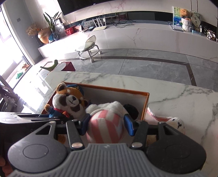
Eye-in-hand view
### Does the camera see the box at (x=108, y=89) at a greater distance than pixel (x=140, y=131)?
Yes.

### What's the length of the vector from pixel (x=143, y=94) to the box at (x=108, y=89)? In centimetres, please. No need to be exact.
7

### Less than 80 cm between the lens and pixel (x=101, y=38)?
No.

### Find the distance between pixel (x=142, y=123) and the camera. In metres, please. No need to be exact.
0.09

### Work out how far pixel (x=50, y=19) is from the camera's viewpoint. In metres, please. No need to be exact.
1.27

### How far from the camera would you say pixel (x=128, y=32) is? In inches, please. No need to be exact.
43

